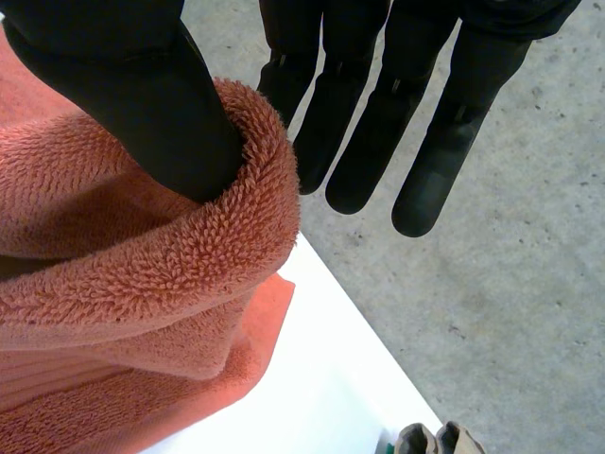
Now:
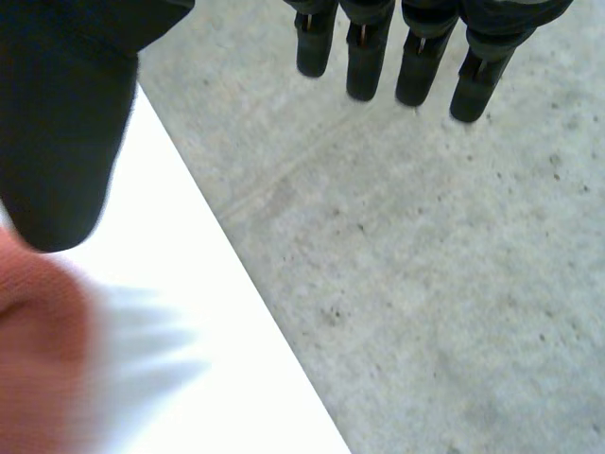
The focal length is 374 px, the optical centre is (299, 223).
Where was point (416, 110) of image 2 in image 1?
hidden
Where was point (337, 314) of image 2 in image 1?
[360, 236]
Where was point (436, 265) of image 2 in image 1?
hidden
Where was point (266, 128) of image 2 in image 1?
hidden
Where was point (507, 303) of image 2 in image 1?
[493, 216]
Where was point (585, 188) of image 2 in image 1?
[561, 115]
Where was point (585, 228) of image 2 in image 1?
[560, 150]
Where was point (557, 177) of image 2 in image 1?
[537, 107]
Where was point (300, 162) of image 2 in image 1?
hidden
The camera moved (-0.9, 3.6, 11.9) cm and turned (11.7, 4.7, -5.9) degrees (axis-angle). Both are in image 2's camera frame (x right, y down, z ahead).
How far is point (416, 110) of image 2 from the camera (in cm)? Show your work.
Match in image 1: hidden, so can't triangulate
Depth by eye ≈ 49.7 cm
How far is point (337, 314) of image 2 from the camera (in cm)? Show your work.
Match in image 1: (360, 236)
Lens distortion: small
With the camera's turn undone = (360, 236) rotated by (-11.7, -4.7, 5.9) degrees = (324, 318)
Shift in x = 324 − 337 = -13 px
Pixels from centre = 324 − 299 = 25 px
Depth = (focal length × move right − pixels from centre × move ahead) ÷ shift = (374 × (-0.9) − 25 × 11.9) ÷ (-13) = (-336.6 − 297.5) ÷ (-13) = -634.1 ÷ (-13) = 48.8 cm
